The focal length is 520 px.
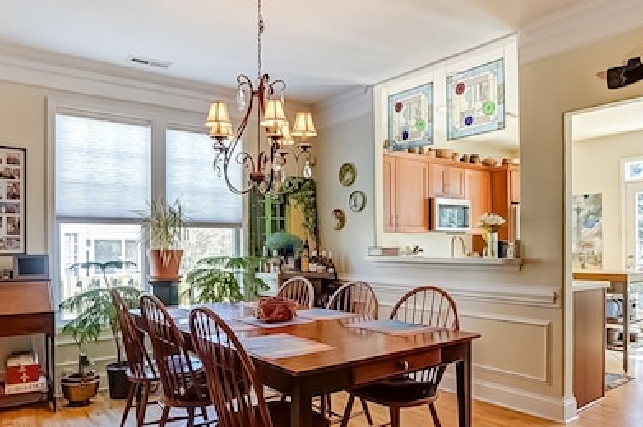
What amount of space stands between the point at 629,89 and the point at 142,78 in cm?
385

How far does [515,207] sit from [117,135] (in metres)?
5.19

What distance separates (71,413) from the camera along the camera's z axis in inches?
149

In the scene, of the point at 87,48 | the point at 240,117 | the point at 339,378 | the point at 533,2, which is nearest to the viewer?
the point at 339,378

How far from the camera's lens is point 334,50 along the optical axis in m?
4.16

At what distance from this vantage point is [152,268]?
14.6 feet

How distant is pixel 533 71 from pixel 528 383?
7.37 feet

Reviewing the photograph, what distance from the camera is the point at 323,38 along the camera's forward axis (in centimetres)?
393

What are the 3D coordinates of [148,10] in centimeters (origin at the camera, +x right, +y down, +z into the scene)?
(-111, -130, 350)

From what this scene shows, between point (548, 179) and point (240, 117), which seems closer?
point (548, 179)

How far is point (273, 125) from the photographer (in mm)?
2750

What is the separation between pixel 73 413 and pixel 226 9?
10.0 feet

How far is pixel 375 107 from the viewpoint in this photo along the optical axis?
500 cm

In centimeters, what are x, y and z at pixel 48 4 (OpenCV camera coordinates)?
(-171, -131, 343)

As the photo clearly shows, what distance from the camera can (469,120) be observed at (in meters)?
4.16

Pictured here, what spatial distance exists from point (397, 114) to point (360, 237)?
4.02 feet

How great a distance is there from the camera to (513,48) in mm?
4039

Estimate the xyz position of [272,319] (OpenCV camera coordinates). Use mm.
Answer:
(-288, 631, 3030)

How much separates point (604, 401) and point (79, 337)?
4.10 meters

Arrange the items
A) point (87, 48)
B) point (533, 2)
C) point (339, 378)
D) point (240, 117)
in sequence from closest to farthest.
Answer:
1. point (339, 378)
2. point (533, 2)
3. point (87, 48)
4. point (240, 117)

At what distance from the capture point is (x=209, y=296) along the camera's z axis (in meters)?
4.56

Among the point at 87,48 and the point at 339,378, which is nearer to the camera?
the point at 339,378
